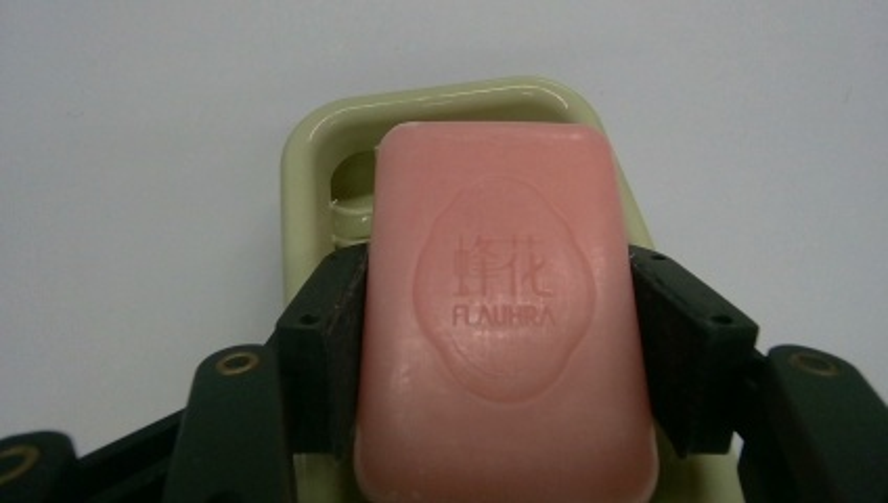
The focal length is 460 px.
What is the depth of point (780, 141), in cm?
15.8
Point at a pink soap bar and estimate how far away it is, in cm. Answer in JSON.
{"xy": [503, 413], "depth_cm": 6.8}
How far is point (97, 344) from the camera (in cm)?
12.6
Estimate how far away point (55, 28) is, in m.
0.173
